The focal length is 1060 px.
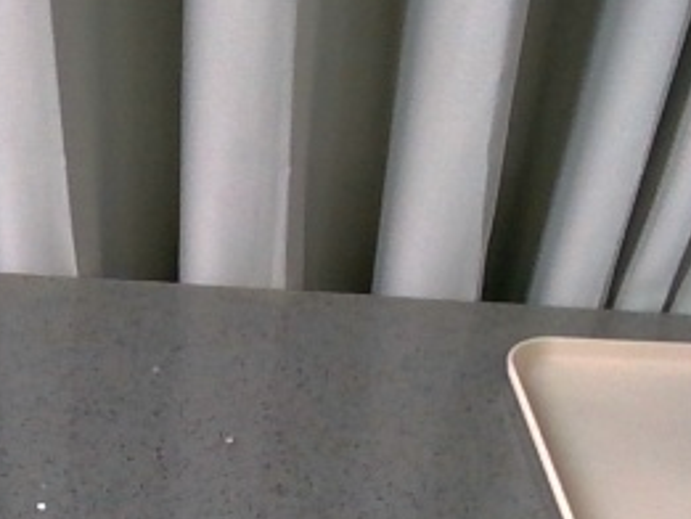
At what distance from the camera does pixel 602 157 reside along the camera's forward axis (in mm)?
684

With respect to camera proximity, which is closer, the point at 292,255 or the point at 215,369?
the point at 215,369

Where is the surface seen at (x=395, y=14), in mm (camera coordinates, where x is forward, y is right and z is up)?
(662, 27, 143)

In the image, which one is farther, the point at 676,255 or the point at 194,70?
the point at 676,255

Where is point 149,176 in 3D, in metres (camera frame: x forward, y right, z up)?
(0.701, -0.130, 0.055)

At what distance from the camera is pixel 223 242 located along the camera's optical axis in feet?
2.29

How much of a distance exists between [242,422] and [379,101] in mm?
239

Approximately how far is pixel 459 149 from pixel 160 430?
25.9 centimetres

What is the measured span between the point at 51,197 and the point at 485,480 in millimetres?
325

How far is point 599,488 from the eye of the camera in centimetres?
53.8

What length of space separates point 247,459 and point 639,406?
0.23m

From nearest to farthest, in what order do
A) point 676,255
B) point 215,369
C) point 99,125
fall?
point 215,369 → point 99,125 → point 676,255

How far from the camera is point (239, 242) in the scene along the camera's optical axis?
27.45 inches

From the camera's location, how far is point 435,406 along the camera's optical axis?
1.944 ft

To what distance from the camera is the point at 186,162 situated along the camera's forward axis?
67.2 centimetres

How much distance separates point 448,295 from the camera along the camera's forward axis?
0.72 m

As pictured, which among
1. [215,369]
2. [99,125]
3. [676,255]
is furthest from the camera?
[676,255]

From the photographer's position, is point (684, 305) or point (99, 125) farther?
point (684, 305)

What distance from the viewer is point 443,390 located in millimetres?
609

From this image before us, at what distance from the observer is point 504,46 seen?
0.64 meters

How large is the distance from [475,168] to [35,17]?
27.8 centimetres

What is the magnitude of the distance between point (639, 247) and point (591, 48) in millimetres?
130

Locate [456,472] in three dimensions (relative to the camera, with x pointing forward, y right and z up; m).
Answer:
(0.535, 0.055, -0.107)
